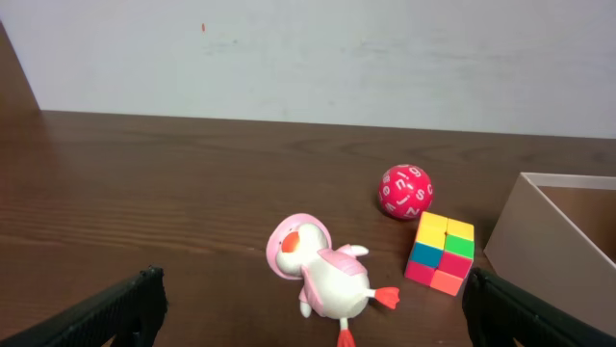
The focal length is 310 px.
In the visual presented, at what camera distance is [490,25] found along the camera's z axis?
0.51 m

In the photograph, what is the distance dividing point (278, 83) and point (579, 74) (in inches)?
21.04

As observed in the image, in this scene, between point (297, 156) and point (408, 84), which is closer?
point (297, 156)

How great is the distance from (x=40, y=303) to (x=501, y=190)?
0.54m

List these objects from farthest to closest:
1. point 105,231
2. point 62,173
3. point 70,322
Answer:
point 62,173 > point 105,231 > point 70,322

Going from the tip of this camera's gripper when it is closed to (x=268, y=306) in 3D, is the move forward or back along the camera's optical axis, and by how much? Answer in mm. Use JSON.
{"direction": "forward", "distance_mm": 176}

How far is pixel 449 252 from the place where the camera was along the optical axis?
0.880 feet

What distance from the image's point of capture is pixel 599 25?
50.4cm

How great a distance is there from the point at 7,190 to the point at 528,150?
796 mm

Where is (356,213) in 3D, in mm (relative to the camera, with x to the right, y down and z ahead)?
(56, 48, 387)

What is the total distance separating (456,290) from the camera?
28.4 centimetres

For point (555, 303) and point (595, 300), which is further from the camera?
point (555, 303)

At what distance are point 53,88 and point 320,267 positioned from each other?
0.63 metres

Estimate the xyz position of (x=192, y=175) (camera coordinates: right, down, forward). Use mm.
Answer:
(-166, 2, 440)

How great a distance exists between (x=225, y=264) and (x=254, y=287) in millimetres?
42

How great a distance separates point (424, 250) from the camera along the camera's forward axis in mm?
277

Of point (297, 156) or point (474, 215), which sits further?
point (297, 156)

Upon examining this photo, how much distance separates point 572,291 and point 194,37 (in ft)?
1.91

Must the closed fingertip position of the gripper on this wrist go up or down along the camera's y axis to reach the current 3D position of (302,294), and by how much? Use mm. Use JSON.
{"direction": "down", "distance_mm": 67}

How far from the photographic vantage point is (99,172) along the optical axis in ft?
1.44

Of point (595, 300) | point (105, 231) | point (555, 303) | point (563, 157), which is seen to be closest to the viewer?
point (595, 300)

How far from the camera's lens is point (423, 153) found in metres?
0.53

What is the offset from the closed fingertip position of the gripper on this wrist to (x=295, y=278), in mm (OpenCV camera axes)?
(-13, 59, 184)

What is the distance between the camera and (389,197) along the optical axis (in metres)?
0.35

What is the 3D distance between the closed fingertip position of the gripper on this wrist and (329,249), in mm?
187

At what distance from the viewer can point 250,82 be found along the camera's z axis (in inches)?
22.29

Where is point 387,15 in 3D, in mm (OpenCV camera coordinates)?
(124, -256, 502)
